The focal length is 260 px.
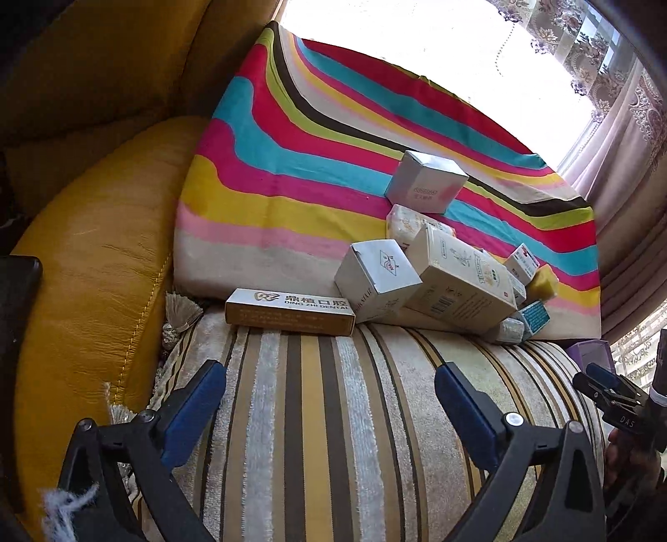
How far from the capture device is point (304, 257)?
201 mm

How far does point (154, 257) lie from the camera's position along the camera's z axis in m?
0.16

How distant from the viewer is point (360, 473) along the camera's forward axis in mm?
87

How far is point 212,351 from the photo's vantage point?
138 mm

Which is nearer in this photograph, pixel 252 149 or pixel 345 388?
pixel 345 388

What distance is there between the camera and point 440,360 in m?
0.16

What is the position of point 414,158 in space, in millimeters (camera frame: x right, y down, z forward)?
(88, -135, 232)

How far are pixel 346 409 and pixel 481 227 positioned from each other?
343 mm

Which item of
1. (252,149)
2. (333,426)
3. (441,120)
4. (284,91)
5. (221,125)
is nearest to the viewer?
(333,426)

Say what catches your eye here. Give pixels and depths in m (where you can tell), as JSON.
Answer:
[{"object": "long gold dental box", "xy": [289, 312], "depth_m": 0.148}, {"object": "white carton", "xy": [375, 279], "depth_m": 0.154}, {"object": "large cream box", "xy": [462, 279], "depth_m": 0.166}, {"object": "yellow leather armchair", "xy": [95, 249]}]

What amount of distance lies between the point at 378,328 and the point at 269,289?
0.275 feet

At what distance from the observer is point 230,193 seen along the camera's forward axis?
0.698ft

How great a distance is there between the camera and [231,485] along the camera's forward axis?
0.07m

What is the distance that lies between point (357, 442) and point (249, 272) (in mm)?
134

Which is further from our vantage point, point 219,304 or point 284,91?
point 284,91

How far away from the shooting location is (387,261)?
0.17 metres

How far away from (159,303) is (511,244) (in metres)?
0.46

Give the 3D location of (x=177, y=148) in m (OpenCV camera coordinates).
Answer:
(-0.161, -0.148, 0.208)
